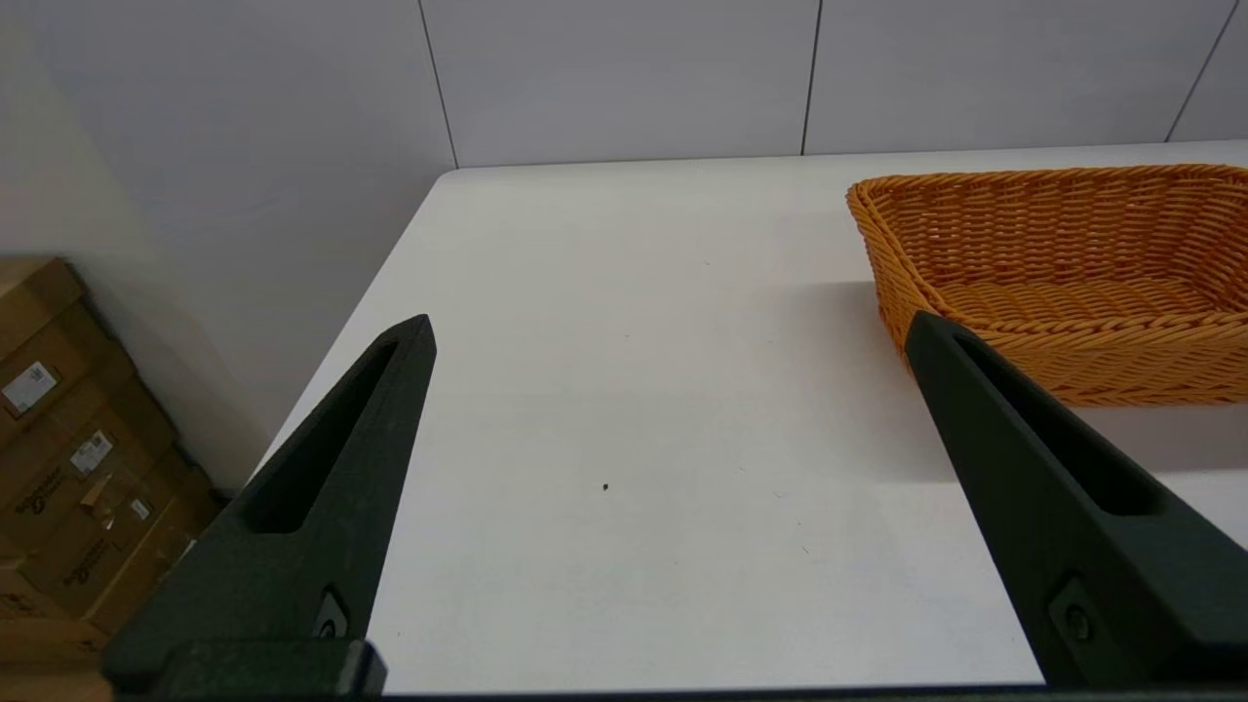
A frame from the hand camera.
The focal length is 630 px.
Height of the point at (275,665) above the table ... 23.4 cm
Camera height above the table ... 29.1 cm
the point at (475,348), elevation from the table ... 0.0 cm
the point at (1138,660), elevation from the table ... 22.2 cm
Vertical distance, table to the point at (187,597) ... 23.2 cm
